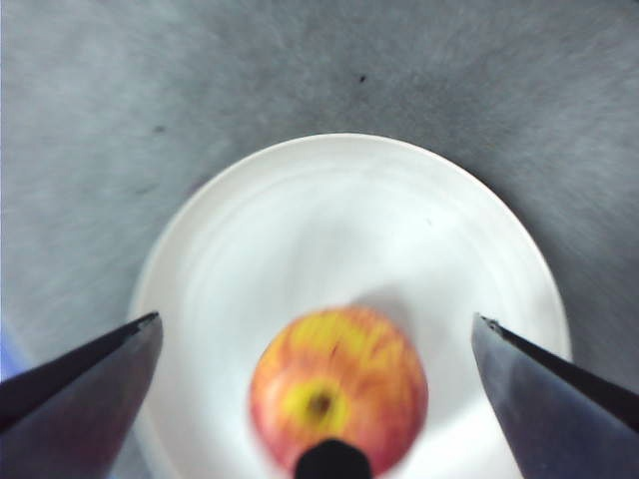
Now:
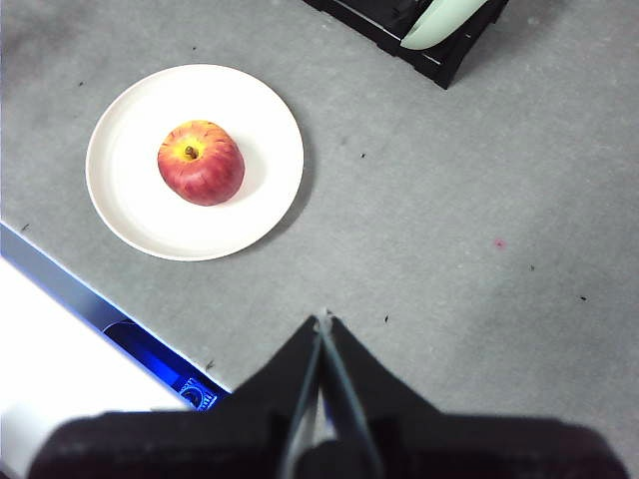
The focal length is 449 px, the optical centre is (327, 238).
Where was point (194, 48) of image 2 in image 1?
[363, 76]
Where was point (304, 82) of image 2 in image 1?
[587, 182]
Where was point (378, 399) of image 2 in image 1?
on the gripper
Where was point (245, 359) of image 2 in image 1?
out of view
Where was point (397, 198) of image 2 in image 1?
out of view
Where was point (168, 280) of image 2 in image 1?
out of view
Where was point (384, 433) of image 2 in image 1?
on the gripper
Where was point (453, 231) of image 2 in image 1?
out of view
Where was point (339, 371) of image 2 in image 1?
on the gripper
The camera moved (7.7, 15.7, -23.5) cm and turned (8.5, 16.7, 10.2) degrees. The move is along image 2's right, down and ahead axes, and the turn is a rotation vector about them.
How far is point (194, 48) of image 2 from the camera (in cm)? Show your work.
In image 1: (363, 76)
Lens distortion: small
With the camera's turn undone = (363, 76) rotated by (-8.5, -16.7, -10.2) degrees = (209, 153)
Shift in y = 153 - 48 = 105 px
Pixels from centre = 153 - 238 = -85 px
Depth = (focal length · move down - pixels from centre · move ahead) / shift = (449 · 15.7 - (-85) · (-23.5)) / 105 = (7049.3 - 1997.5) / 105 = 5051.8 / 105 = 48.1 cm
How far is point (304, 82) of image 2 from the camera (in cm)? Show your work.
In image 1: (587, 182)
Lens distortion: small
With the camera's turn undone = (587, 182) rotated by (-8.5, -16.7, -10.2) degrees = (426, 223)
Shift in y = 223 - 82 = 141 px
Pixels from centre = 223 - 238 = -15 px
Depth = (focal length · move down - pixels from centre · move ahead) / shift = (449 · 15.7 - (-15) · (-23.5)) / 141 = (7049.3 - 352.5) / 141 = 6696.8 / 141 = 47.5 cm
